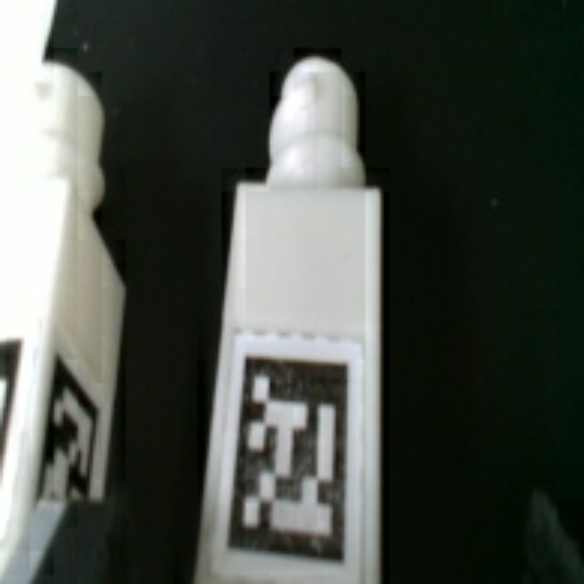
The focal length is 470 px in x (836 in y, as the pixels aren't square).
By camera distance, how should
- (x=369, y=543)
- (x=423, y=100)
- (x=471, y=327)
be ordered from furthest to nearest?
1. (x=423, y=100)
2. (x=471, y=327)
3. (x=369, y=543)

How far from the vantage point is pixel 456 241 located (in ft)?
0.415

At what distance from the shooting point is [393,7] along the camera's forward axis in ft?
0.496

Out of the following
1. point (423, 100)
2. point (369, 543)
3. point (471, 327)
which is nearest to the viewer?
point (369, 543)

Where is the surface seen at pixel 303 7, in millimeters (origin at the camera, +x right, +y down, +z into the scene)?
(4, -52, 155)

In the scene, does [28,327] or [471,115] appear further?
[471,115]

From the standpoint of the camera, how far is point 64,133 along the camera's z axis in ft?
0.391

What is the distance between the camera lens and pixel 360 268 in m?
0.092

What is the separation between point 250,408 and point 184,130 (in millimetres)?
76

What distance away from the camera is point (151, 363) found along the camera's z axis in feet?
0.408

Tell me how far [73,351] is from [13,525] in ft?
0.080

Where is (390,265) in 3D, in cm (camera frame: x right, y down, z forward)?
(2.6, -0.4, 12.6)

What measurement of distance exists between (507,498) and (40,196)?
110mm

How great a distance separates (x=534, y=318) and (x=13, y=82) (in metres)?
0.163

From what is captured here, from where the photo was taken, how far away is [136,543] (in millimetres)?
112

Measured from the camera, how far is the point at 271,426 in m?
0.085

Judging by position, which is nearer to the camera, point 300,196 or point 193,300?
point 300,196

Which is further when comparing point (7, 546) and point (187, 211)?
point (187, 211)

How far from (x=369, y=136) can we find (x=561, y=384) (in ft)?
0.203

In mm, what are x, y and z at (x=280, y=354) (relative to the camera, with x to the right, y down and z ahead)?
(-2, 7, 88)

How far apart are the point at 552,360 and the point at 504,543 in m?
0.029

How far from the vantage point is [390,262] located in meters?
0.126

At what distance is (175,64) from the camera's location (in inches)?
6.02
